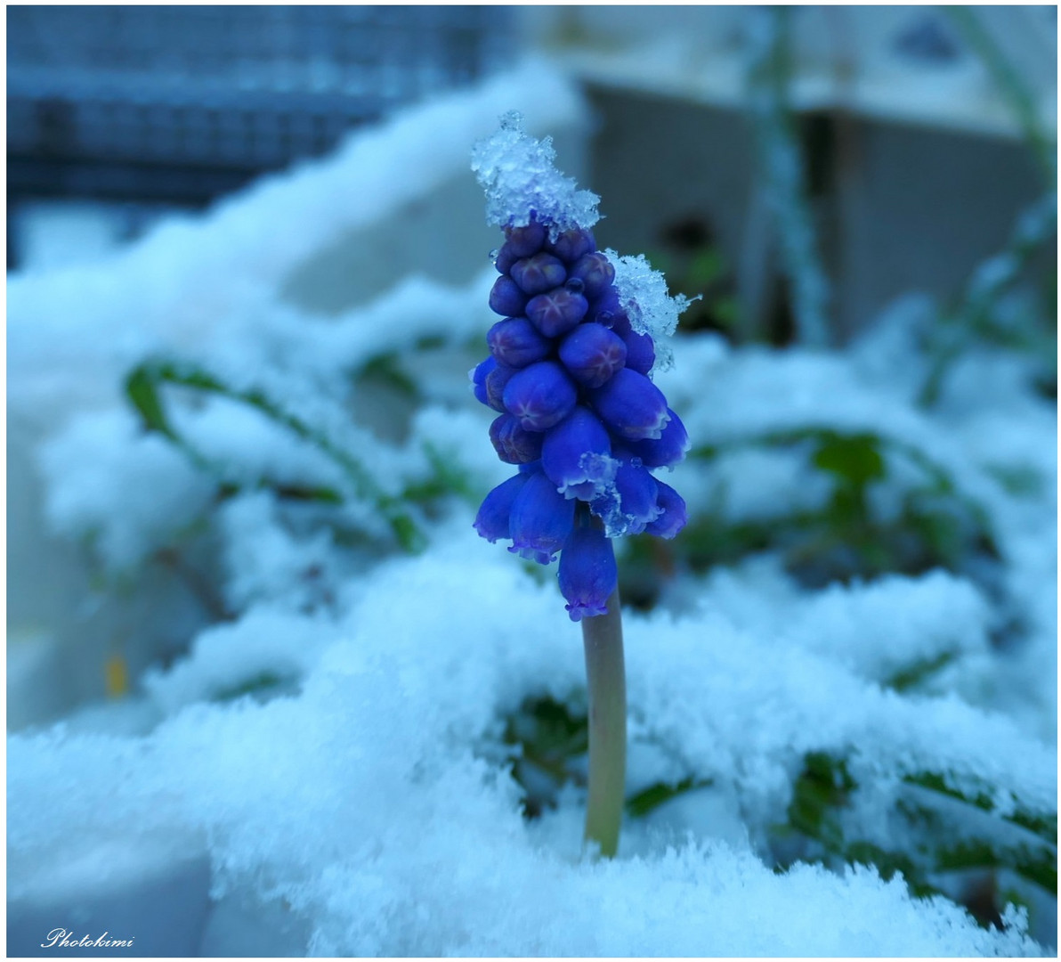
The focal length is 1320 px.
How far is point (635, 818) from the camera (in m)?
0.158
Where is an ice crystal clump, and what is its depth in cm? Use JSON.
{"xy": [529, 182], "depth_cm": 11.2}
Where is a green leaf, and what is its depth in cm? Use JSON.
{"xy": [278, 414], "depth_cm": 19.7}
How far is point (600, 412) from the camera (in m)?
0.122
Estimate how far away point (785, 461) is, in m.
0.271
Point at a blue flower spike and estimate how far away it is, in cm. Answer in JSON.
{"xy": [578, 416], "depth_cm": 12.1}
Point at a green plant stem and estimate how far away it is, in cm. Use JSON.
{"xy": [606, 726], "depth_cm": 13.2}
